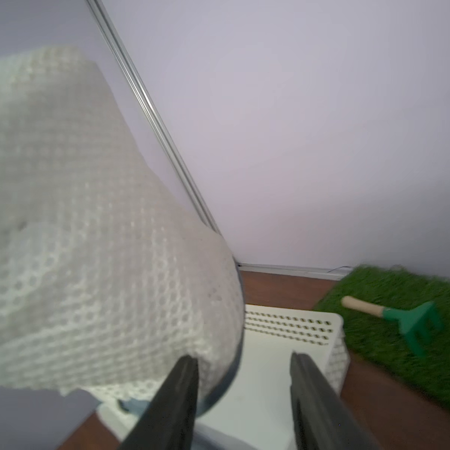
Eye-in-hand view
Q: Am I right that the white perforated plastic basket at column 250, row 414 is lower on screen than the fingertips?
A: Yes.
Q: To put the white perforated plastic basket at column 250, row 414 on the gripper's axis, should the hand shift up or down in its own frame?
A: Down.
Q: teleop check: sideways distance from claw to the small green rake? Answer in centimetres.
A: Right 25.2 cm.
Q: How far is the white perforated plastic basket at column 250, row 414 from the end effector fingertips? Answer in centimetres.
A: 40.0 cm.
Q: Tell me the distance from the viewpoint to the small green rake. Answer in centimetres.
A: 35.6 cm.
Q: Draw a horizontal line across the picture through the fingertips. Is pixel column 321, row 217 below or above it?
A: Above.
